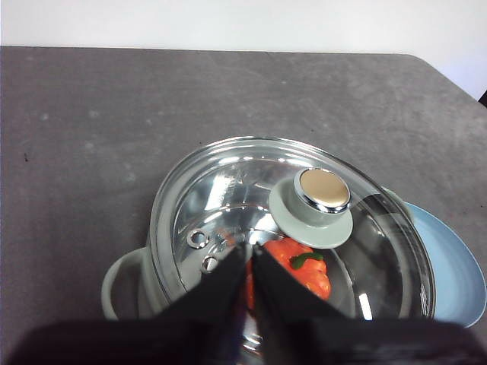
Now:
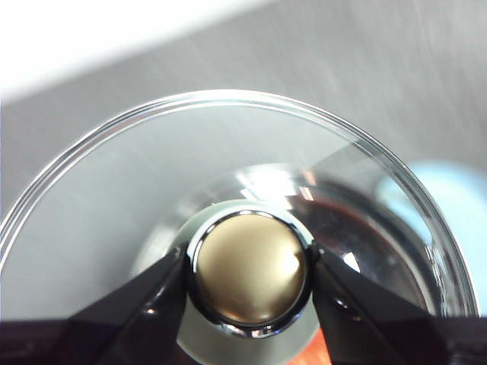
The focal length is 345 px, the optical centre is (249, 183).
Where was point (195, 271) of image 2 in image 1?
moved
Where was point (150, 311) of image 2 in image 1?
on the gripper
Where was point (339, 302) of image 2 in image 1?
on the gripper
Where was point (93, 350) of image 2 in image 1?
on the gripper
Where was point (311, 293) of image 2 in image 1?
on the gripper
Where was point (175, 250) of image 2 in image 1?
on the gripper
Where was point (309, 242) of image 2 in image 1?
moved
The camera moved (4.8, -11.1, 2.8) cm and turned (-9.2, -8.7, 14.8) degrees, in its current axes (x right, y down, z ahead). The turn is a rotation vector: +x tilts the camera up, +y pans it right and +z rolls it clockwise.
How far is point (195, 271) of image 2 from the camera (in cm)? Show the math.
Same point in image 1: it moved, so can't triangulate
Estimated depth ≈ 11.4 cm
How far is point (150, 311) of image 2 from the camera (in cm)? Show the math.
Same point in image 1: it moves with the camera, so can't triangulate
Estimated depth ≈ 8.8 cm
